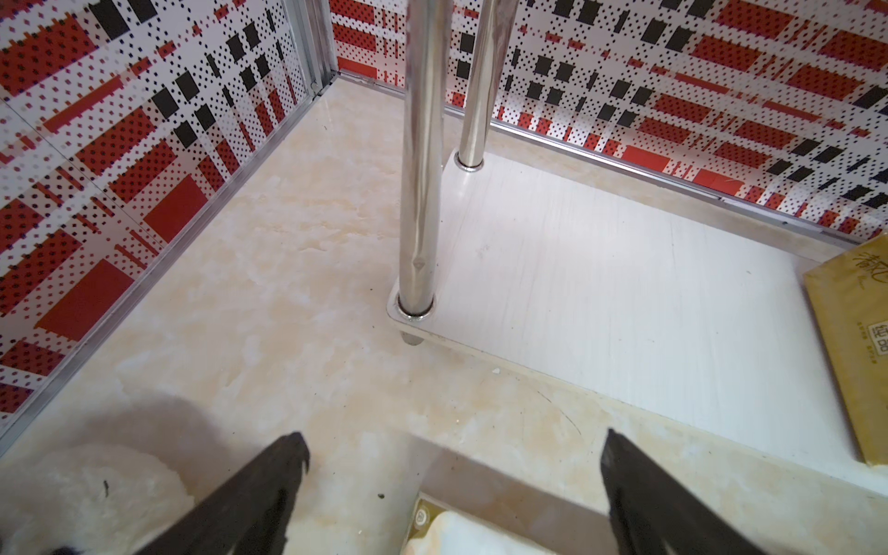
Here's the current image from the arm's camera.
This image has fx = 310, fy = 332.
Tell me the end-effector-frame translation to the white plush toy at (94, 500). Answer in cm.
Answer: Left: 18.5 cm, down: 8.4 cm, forward: 3.3 cm
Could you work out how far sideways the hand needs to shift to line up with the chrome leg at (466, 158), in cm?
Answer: Right: 1.8 cm
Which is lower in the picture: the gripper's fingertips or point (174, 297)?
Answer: The gripper's fingertips
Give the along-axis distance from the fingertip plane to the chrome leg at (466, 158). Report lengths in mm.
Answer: 261 mm
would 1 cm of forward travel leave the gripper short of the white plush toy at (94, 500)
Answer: Yep
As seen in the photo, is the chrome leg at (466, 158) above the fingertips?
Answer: Yep
